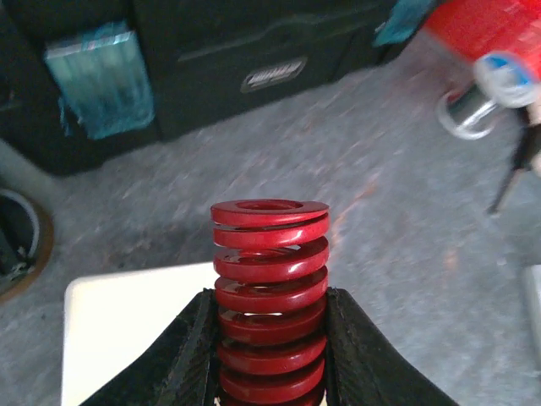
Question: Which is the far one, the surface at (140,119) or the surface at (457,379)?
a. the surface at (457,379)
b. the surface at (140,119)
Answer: a

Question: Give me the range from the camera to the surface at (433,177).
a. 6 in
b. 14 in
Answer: b

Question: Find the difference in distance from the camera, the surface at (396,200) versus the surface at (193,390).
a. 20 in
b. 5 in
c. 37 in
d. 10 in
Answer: d

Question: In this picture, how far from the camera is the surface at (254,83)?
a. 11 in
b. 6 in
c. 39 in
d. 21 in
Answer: a

